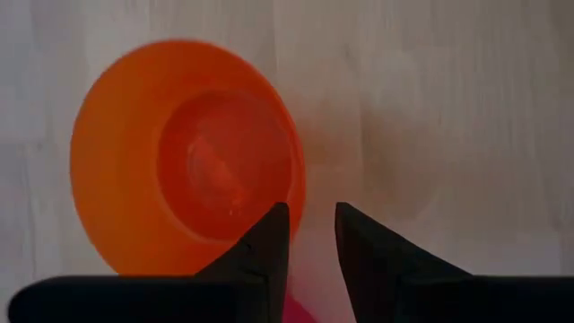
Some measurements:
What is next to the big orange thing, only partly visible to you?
a bright pink object

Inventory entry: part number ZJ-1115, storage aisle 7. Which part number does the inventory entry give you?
The part number is ZJ-1115.

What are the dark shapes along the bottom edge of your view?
your gripper's fingers

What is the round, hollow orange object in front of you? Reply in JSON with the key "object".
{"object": "bowl"}

Guess how far the orange bowl @ (187, 206) is from the lens.
178 mm.

